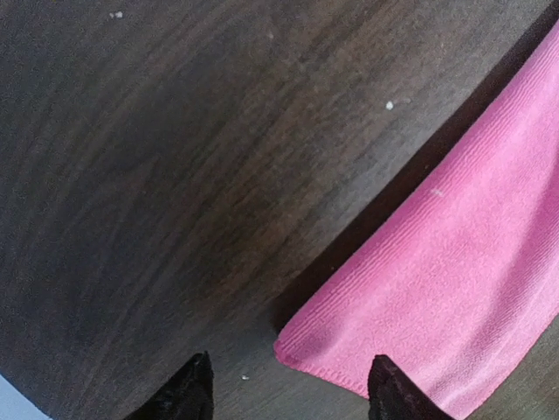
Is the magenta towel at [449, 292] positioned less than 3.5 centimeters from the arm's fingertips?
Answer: No
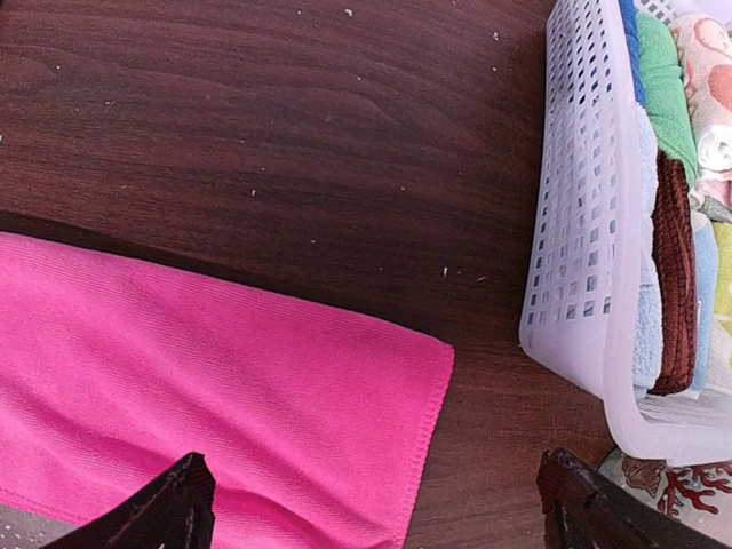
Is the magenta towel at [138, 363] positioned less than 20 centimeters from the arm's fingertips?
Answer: Yes
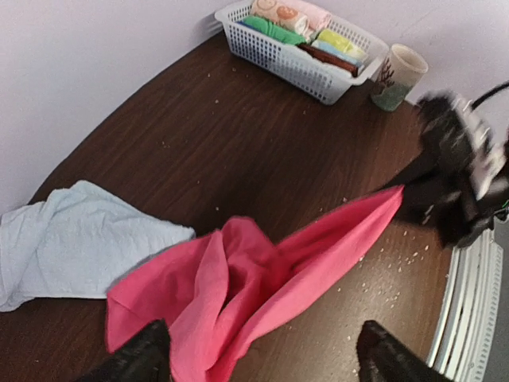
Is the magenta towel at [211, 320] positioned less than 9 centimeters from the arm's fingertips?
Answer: No
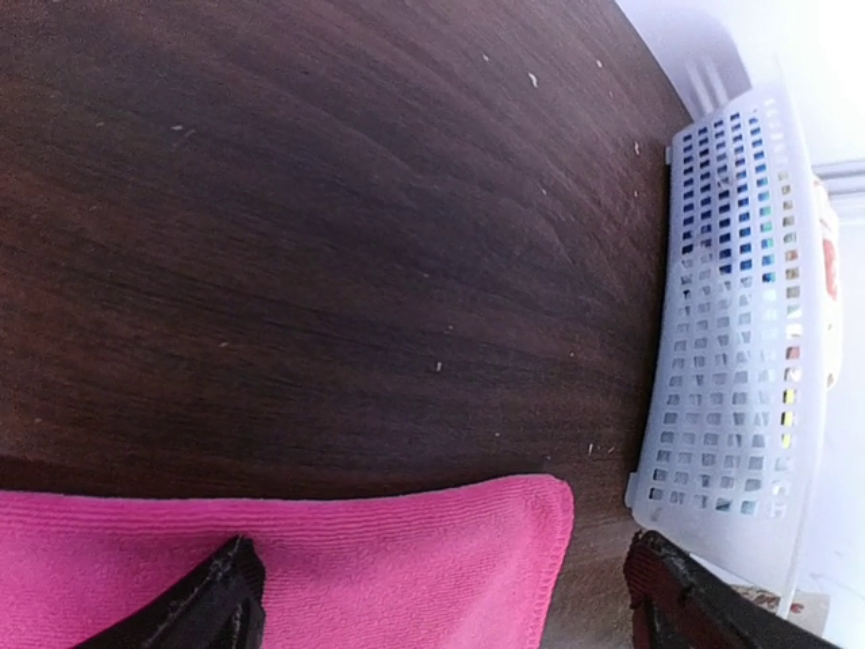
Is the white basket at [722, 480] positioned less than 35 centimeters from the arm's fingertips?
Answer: Yes
